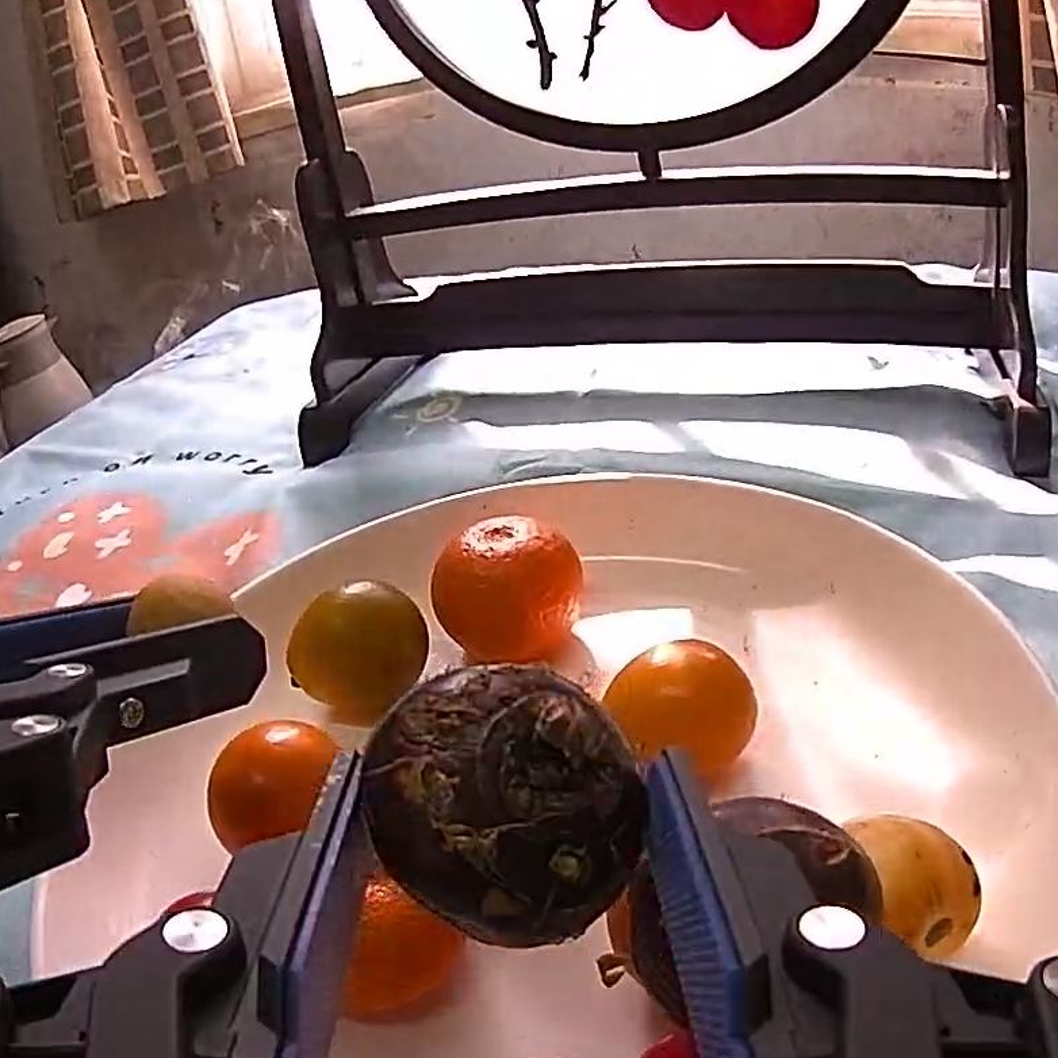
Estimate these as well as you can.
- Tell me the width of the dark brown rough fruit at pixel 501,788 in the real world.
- 43 millimeters
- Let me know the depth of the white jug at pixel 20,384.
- 877 millimeters
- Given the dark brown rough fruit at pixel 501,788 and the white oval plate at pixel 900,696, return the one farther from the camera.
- The white oval plate
